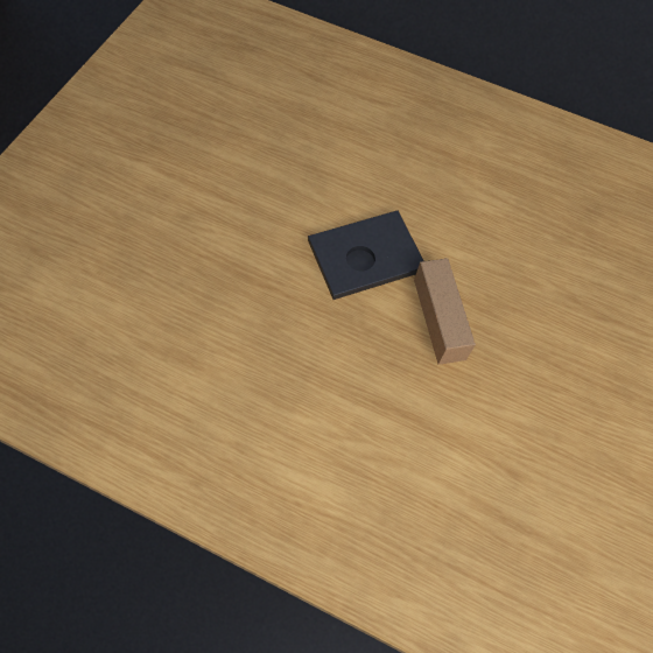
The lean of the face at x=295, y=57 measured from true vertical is 90°.
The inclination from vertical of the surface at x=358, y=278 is 90°.
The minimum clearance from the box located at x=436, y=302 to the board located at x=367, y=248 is 0.5 cm.
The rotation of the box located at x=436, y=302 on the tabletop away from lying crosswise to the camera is 79°.
